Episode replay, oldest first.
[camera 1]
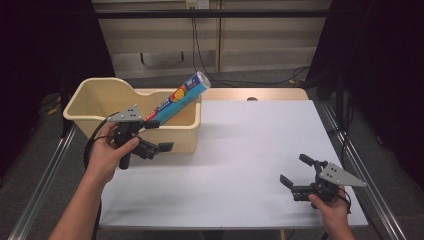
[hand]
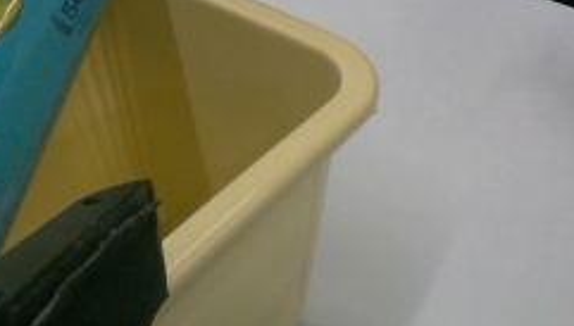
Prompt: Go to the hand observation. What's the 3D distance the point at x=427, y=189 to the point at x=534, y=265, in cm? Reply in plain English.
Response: My estimate is 8.4 cm.

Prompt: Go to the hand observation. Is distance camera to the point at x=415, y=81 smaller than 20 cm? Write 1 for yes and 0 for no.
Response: 0

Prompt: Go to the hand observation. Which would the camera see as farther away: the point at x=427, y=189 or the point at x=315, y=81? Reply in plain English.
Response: The point at x=427, y=189, it's more distant.

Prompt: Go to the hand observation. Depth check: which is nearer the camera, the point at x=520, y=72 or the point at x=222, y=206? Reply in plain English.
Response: The point at x=222, y=206 is nearer.

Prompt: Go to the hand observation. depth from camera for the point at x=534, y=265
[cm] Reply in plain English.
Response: 30.3 cm.

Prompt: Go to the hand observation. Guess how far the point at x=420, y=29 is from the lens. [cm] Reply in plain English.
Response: About 48.9 cm from the camera.

